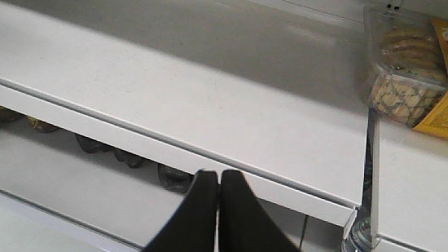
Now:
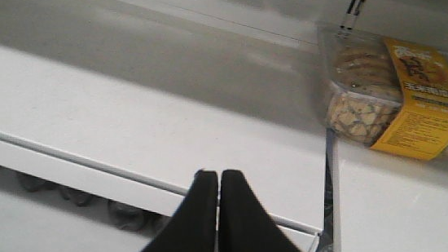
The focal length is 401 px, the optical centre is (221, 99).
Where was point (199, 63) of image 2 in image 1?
[244, 39]
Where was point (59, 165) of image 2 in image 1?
[119, 134]
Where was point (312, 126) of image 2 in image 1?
[354, 105]
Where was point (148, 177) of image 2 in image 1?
[199, 148]
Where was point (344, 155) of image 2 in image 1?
[385, 134]
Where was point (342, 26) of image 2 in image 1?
[389, 5]
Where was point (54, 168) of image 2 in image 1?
[114, 136]
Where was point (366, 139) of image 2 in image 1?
[408, 120]
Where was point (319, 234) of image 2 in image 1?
[357, 208]
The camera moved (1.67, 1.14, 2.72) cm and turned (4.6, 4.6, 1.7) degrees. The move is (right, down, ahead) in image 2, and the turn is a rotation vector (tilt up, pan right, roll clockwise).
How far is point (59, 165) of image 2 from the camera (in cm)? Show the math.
In image 1: (119, 134)
Lens distortion: small
Corrected for the turn = (119, 134) rotated by (-4.6, -4.6, -1.7) degrees = (84, 172)
Disparity in x = 84 - 59 = 25 px
Pixels from centre = 84 - 221 = -137 px
Depth = (focal length × move right - pixels from centre × move ahead) / disparity = (401 × 1.67 - (-137) × 2.72) / 25 = (669.67 - (-372.64)) / 25 = 1042.31 / 25 = 41.7 cm
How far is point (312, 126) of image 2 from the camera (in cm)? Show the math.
In image 1: (354, 105)
Lens distortion: small
Corrected for the turn = (354, 105) rotated by (-4.6, -4.6, -1.7) degrees = (320, 133)
Disparity in x = 320 - 312 = 8 px, too small to triangulate
Depth ≈ 51.4 cm
